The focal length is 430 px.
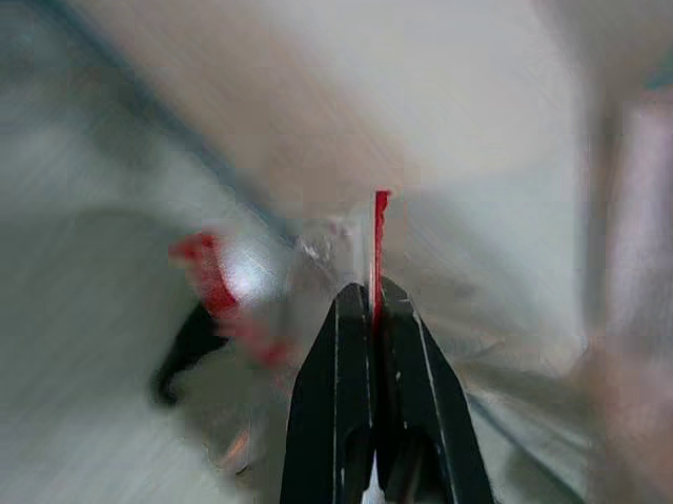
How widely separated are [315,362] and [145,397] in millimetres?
559

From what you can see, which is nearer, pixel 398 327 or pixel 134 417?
pixel 398 327

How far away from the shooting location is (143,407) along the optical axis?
0.554 m

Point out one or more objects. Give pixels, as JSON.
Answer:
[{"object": "thin red-edged clear wrapper", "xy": [380, 236]}]

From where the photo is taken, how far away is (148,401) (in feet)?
1.812

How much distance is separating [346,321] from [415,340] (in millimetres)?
16

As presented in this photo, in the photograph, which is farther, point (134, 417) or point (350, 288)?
point (134, 417)

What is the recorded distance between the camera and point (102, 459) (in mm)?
564

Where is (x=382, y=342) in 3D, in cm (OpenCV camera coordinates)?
(0.8, 1.7, 7.9)

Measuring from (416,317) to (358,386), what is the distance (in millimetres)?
18

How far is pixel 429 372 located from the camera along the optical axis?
0.072 m

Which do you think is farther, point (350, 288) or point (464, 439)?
point (350, 288)

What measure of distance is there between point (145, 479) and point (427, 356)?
2.084ft

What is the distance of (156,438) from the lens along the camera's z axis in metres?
0.550

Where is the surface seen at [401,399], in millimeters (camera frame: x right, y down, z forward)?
(10, 25, 71)

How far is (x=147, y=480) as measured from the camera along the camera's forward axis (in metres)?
0.568

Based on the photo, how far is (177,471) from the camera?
55.5 centimetres

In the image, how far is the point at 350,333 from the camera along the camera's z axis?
0.083 meters
